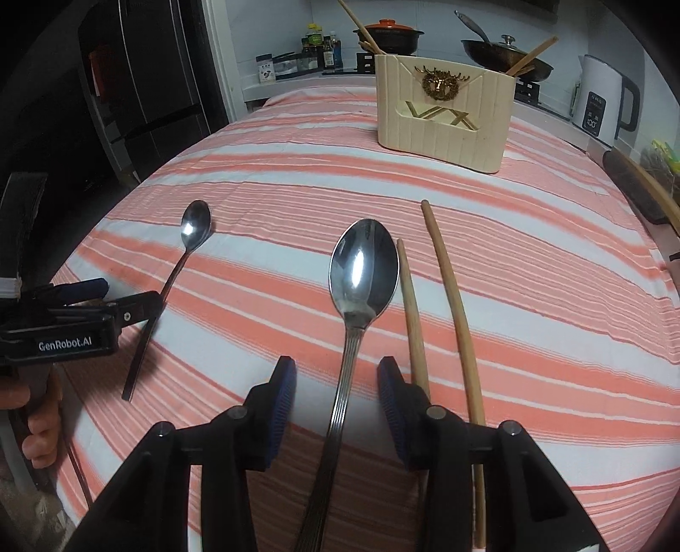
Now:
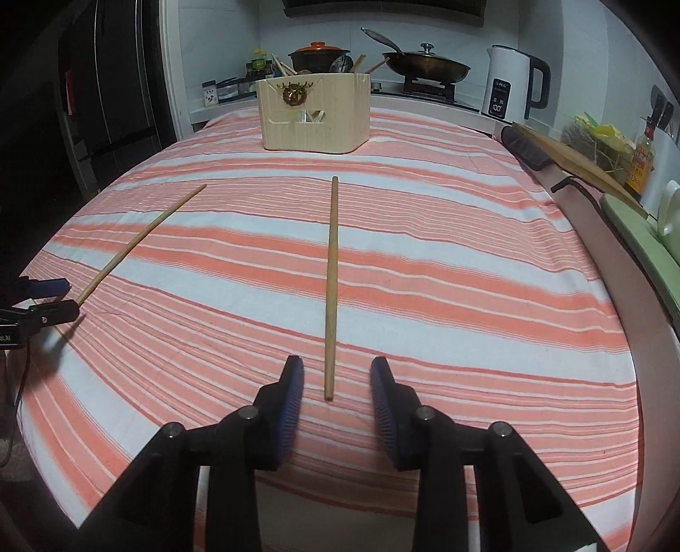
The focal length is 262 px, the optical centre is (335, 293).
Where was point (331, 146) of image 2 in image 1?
[479, 162]
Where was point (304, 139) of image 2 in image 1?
[445, 145]
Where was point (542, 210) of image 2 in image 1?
[663, 281]
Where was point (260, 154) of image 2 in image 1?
[381, 154]
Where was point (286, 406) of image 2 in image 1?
on the gripper
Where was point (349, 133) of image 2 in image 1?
[499, 150]
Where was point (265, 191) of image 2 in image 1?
[442, 234]
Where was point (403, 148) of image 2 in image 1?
[542, 175]
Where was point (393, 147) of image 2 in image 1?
[533, 171]
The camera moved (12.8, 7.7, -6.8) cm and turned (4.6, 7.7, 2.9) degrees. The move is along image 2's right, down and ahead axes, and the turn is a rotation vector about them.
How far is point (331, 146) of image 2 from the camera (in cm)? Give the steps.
Match in image 1: (479, 162)
Lens distortion: too large to triangulate
Depth ≈ 33.5 cm
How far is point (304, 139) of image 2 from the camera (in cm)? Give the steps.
Match in image 1: (445, 145)
Lens distortion: too large to triangulate
Depth ≈ 33.9 cm
